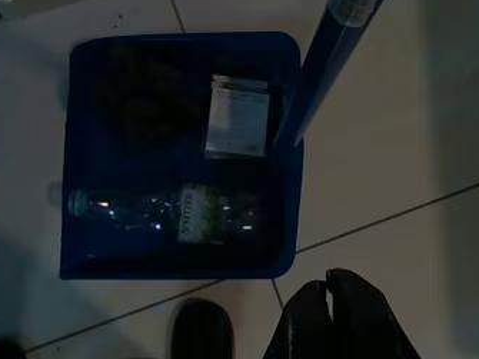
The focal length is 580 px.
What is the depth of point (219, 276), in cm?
58.5
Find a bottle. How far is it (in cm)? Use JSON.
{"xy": [198, 213], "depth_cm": 60.4}
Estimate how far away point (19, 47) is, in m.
0.661
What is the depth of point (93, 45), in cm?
63.6
